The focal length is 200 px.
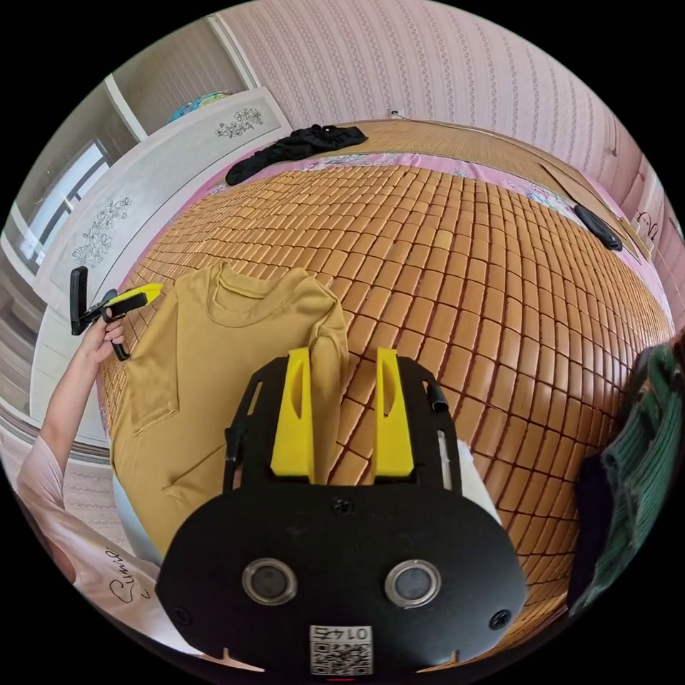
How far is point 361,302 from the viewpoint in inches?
8.63

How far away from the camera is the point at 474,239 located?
21.6cm

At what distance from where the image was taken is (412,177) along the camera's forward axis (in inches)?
12.25

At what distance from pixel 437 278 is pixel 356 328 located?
0.360ft

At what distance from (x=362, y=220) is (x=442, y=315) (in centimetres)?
19.8

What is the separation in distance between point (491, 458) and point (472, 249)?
0.790ft

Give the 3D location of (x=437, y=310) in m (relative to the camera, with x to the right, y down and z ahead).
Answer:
(0.097, -0.040, 0.191)

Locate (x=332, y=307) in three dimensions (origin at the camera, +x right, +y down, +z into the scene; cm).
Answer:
(-1.2, -4.5, 21.9)

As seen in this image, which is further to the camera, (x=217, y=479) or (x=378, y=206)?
(x=378, y=206)

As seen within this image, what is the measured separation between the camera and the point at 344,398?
0.608 ft

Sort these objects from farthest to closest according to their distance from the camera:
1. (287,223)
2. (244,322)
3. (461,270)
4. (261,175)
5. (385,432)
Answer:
(261,175), (287,223), (244,322), (461,270), (385,432)

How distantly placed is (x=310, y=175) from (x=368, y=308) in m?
0.49

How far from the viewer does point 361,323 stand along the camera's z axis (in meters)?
0.21

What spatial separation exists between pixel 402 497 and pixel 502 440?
0.16 meters

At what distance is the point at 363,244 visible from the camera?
25.2 centimetres

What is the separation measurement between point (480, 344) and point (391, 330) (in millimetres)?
90

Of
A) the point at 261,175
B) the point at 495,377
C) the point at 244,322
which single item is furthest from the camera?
the point at 261,175

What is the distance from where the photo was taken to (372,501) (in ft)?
0.15

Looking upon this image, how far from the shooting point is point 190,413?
0.696ft

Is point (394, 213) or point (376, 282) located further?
point (394, 213)

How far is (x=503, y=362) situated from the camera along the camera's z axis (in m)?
0.16

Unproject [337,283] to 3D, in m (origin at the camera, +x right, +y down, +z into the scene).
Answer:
(-0.007, -0.079, 0.237)
